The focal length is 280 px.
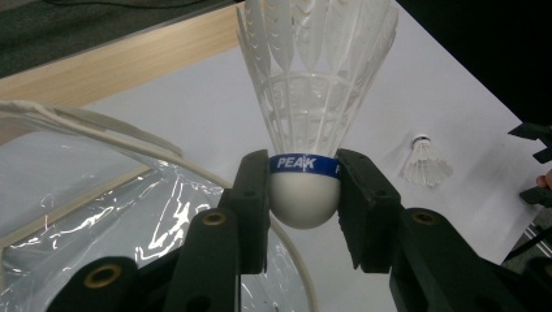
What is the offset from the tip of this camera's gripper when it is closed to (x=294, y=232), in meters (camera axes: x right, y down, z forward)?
(0.014, 0.089, 0.243)

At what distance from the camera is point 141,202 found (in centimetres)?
33.1

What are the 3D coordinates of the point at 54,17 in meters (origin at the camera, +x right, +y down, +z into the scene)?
(-0.916, -0.572, 1.155)

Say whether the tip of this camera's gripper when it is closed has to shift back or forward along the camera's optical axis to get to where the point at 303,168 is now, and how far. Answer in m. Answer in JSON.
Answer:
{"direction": "back", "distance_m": 0.025}

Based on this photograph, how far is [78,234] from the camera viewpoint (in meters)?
0.304

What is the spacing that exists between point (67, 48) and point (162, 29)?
944mm

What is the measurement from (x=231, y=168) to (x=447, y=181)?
1.094 ft

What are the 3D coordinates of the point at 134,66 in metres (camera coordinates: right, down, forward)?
(-0.211, -0.133, 0.419)

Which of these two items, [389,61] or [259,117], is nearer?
[259,117]

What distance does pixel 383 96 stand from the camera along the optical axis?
47.7 cm

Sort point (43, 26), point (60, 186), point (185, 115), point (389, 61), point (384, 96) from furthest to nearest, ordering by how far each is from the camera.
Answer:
point (43, 26) > point (389, 61) > point (384, 96) > point (185, 115) > point (60, 186)

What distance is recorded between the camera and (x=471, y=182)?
0.446 m

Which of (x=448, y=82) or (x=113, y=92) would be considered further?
(x=448, y=82)

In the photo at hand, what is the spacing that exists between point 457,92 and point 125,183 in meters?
0.564

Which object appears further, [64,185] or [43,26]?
[43,26]

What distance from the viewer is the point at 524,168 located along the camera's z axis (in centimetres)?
47.9

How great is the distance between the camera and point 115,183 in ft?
1.082

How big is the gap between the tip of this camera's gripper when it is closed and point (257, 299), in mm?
257

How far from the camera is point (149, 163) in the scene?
34.1cm

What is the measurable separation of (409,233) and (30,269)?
368mm

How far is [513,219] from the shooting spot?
17.15 inches

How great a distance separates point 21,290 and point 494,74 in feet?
2.866

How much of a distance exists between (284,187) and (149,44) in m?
0.446

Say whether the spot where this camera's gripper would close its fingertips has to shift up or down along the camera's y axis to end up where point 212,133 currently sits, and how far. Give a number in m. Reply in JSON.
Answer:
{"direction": "up", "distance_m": 0.039}

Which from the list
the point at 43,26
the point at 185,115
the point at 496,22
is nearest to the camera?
the point at 185,115

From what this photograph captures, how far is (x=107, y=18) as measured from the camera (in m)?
1.208

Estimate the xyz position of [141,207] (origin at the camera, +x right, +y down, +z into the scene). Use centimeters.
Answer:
(-15.8, 6.0, 32.9)
